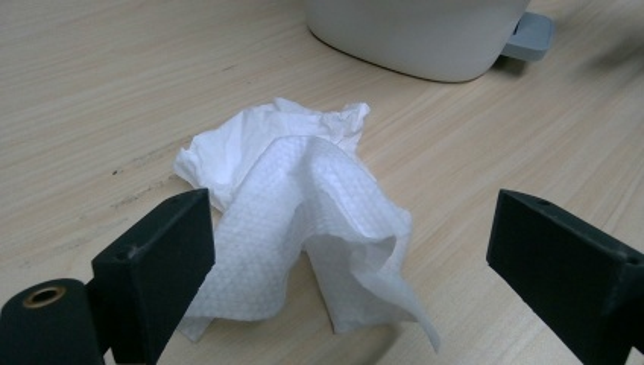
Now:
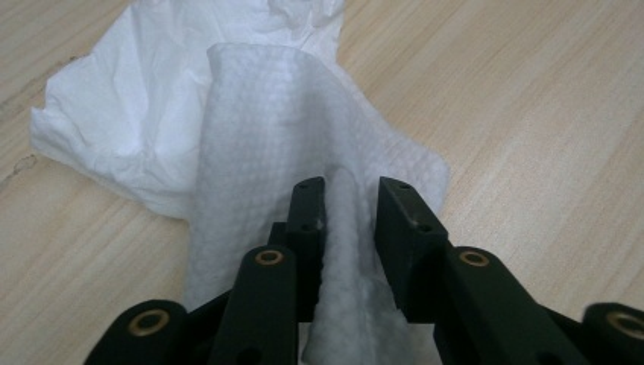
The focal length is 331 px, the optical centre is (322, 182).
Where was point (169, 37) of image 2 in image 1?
[260, 128]
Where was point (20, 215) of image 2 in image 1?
[138, 213]
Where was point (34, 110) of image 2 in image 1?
[182, 149]
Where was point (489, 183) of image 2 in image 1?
[447, 245]
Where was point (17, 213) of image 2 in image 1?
[137, 212]
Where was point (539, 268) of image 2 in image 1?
[480, 305]
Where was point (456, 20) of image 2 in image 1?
[433, 148]
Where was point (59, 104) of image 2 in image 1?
[197, 148]
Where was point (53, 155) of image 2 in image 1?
[181, 176]
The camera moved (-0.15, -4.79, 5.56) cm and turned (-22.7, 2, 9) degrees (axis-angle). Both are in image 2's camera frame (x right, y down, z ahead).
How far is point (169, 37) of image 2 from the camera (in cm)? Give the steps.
Match in image 1: (260, 128)
Lens distortion: small
Corrected for the turn = (260, 128) rotated by (22.7, -2, -9) degrees = (217, -11)
Shift in x = 217 − 169 = 48 px
Pixels from centre = 217 − 322 = -105 px
Depth = (focal length × move right − pixels from centre × move ahead) / shift = (331 × (-0.15) − (-105) × 5.56) / 48 = (-49.65 − (-583.8)) / 48 = 534.15 / 48 = 11.1 cm
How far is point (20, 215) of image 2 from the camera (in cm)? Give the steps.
Match in image 1: (138, 213)
Lens distortion: small
Corrected for the turn = (138, 213) rotated by (22.7, -2, -9) degrees = (114, 110)
Shift in y = 110 − 215 = -105 px
Pixels from centre = 110 − 182 = -72 px
Depth = (focal length × move down − pixels from centre × move ahead) / shift = (331 × (-4.79) − (-72) × 5.56) / (-105) = (-1585.49 − (-400.32)) / (-105) = -1185.17 / (-105) = 11.3 cm
